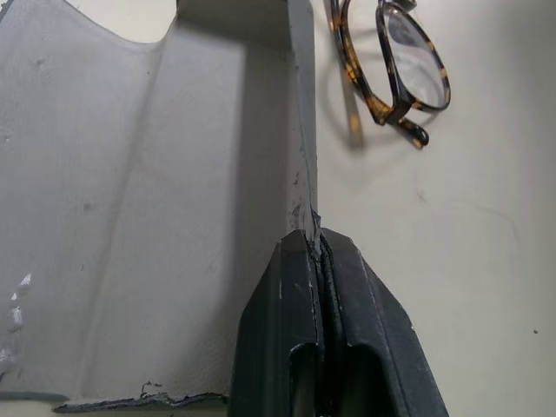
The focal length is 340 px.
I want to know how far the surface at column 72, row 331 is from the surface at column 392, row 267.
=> Close to 98 millimeters.
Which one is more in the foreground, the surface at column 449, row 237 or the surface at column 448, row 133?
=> The closer one is the surface at column 449, row 237.
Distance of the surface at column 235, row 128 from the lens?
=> Roughly 129 millimeters from the viewpoint.
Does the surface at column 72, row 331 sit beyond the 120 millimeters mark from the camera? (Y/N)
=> N
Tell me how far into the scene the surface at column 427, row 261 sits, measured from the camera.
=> 116 millimeters, roughly.
